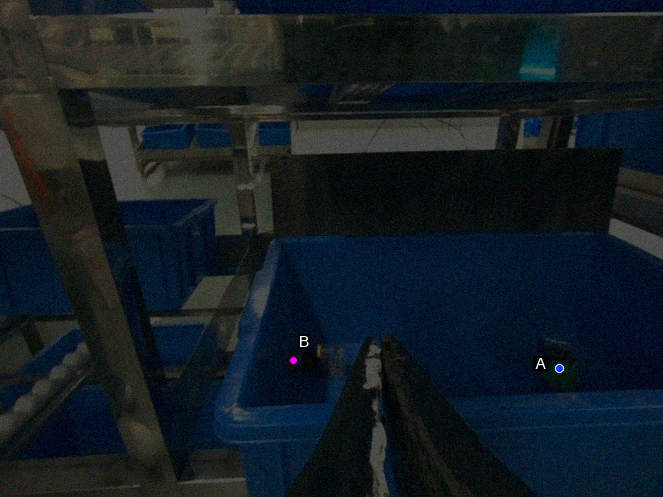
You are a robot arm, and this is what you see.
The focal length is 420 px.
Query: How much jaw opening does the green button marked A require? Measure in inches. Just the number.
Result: 1.5
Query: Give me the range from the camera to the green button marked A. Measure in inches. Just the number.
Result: 20.1
